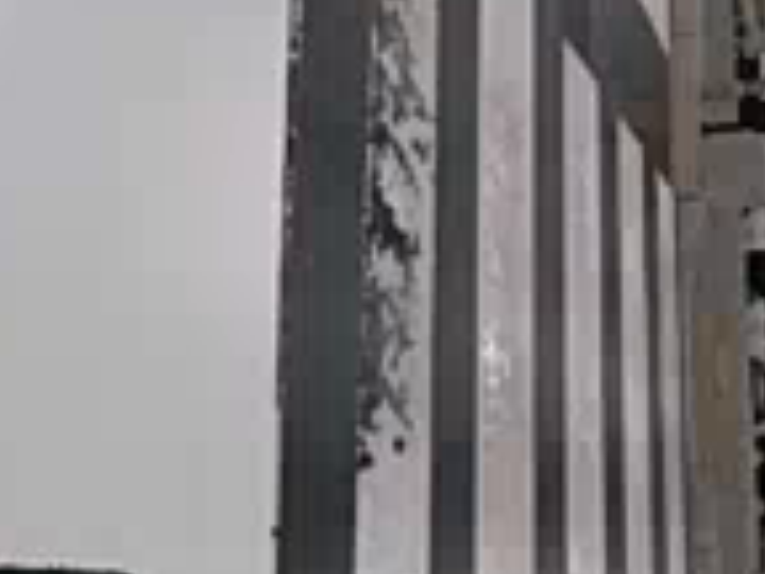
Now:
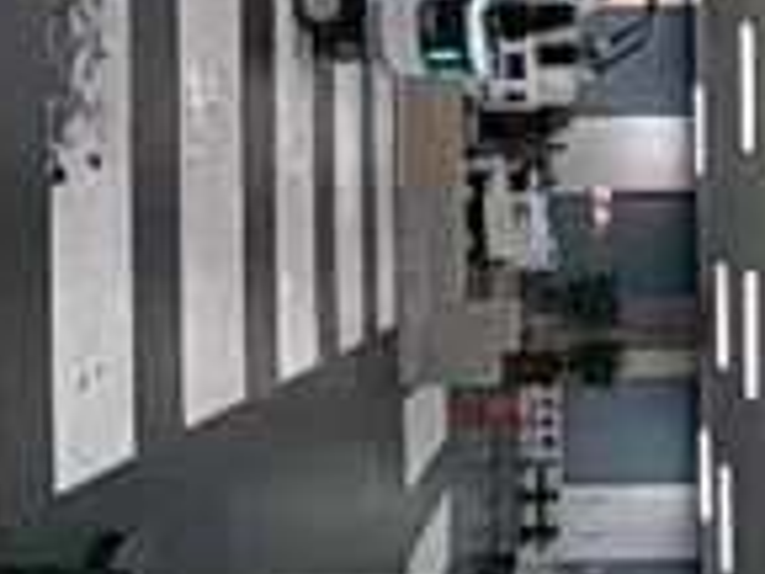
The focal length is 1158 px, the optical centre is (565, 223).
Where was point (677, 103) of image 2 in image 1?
out of view
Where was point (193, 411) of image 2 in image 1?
out of view
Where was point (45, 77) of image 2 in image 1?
[358, 367]
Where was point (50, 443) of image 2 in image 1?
out of view
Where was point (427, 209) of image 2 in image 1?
[717, 478]
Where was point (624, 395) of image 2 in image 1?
out of view
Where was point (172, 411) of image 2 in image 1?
out of view
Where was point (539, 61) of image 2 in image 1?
out of view
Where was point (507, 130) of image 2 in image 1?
out of view
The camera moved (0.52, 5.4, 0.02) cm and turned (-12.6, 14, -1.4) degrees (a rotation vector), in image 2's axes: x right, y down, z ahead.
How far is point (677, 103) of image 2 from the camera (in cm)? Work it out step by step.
Same point in image 1: out of view, so can't triangulate
Estimated depth ~ 1478.9 cm
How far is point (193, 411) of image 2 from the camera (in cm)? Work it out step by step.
Same point in image 1: out of view, so can't triangulate
Estimated depth ~ 311.2 cm
